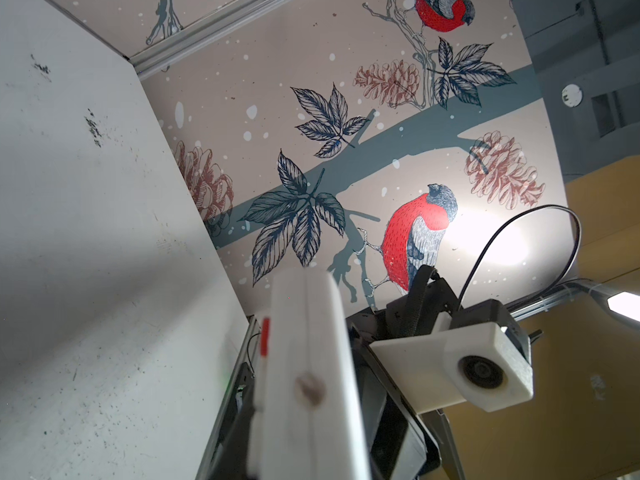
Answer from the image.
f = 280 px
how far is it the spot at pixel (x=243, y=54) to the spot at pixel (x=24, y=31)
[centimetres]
47.5

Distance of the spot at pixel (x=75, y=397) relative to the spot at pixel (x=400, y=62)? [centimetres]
87.9

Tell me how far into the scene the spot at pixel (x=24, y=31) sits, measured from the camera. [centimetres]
34.3

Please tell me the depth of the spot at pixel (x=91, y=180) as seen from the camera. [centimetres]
36.9

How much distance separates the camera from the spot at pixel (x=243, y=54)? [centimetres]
72.4

